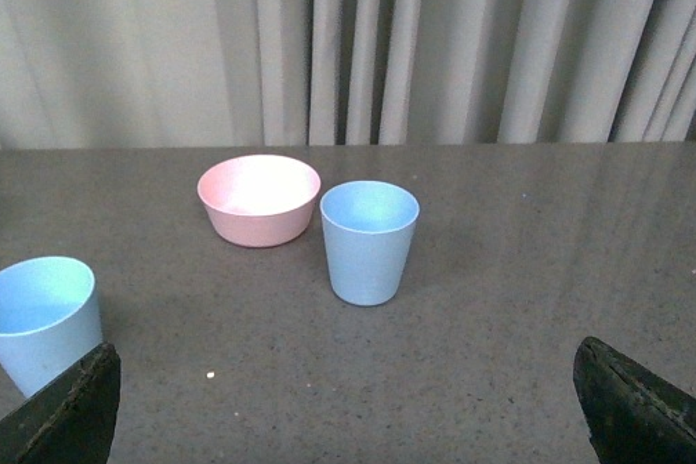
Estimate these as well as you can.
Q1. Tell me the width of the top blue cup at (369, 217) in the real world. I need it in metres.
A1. 0.064

